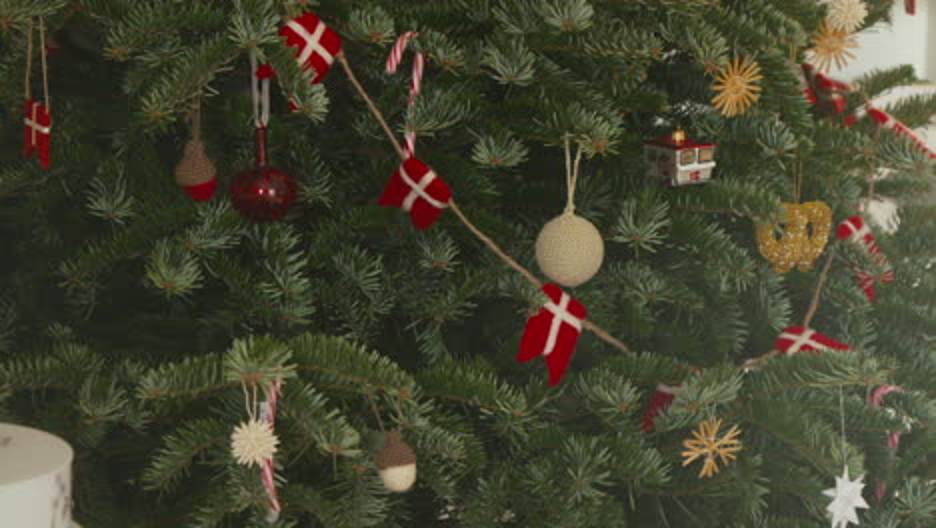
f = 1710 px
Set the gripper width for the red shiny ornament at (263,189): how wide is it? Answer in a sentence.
The red shiny ornament at (263,189) has a width of 0.06 m.
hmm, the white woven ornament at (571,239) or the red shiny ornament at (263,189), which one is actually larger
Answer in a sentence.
Out of the white woven ornament at (571,239) and the red shiny ornament at (263,189), the one that is bigger in person is the white woven ornament.
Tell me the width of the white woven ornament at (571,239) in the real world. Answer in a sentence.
The breadth of the white woven ornament at (571,239) is about 0.06 m.
